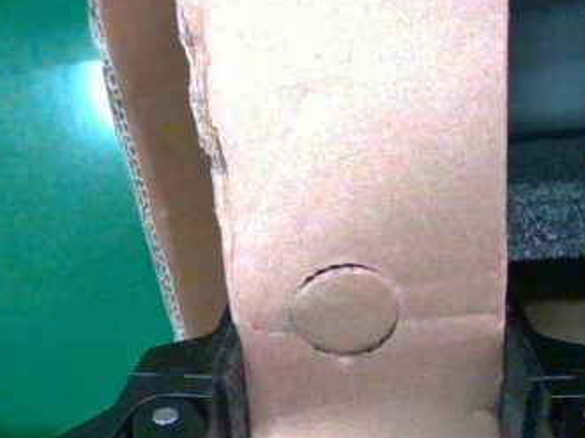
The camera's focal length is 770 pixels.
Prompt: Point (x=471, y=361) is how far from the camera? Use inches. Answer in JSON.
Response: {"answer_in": 6.0}

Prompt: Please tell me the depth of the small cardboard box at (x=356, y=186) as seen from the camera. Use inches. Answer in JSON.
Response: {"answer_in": 5.7}

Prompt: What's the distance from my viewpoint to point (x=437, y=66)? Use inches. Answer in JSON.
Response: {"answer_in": 5.4}

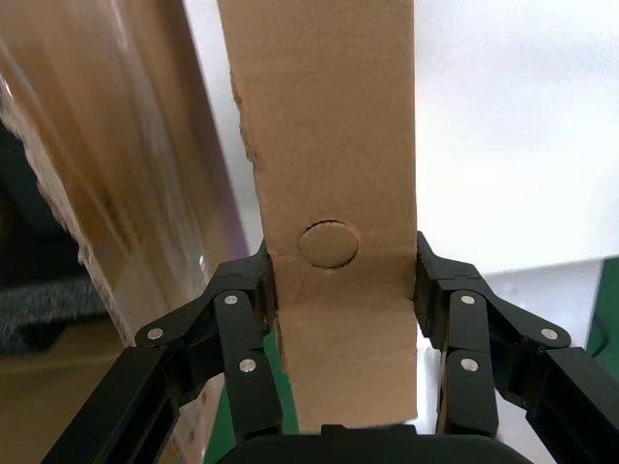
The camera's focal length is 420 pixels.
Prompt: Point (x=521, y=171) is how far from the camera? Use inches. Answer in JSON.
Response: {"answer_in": 16.3}

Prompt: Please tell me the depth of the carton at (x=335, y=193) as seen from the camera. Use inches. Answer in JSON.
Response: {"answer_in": 5.6}

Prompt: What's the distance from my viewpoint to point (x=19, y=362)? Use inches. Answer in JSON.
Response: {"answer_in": 17.5}

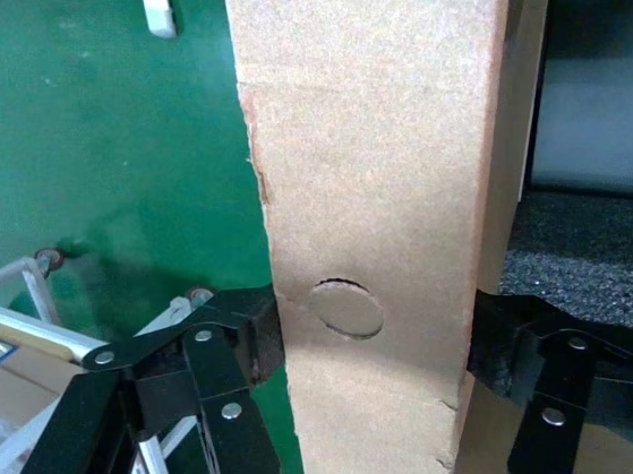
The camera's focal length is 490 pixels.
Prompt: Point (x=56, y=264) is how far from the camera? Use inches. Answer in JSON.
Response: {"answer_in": 70.4}

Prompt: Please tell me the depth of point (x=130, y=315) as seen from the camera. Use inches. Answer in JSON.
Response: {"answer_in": 71.5}

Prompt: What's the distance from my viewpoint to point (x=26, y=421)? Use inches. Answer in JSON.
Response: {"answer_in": 41.5}

